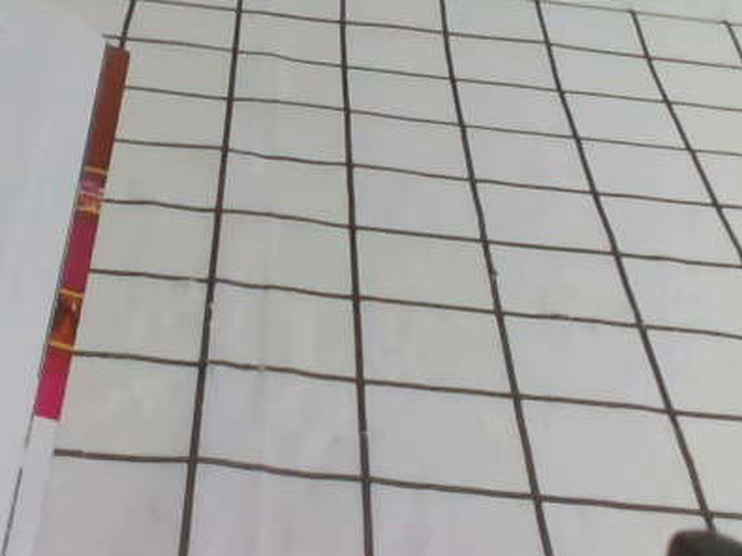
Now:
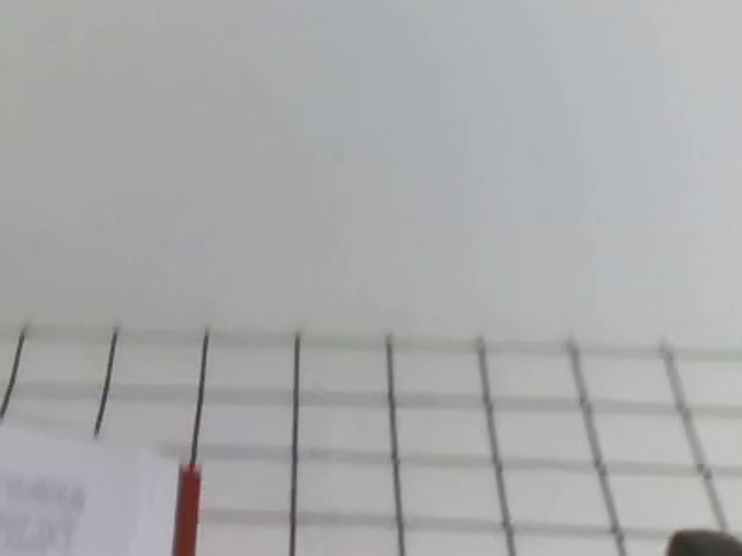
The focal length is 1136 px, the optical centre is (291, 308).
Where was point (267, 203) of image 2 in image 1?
out of view
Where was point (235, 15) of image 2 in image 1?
out of view
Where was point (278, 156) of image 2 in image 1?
out of view
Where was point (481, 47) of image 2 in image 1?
out of view
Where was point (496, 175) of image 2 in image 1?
out of view
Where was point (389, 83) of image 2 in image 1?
out of view
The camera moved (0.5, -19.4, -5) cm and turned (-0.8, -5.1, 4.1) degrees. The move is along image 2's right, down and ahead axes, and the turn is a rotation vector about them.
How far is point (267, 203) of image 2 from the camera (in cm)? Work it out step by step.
In image 1: out of view, so can't triangulate
Estimated depth ~ 54.5 cm
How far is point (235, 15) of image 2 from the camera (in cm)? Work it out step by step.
In image 1: out of view, so can't triangulate
Estimated depth ~ 47.4 cm
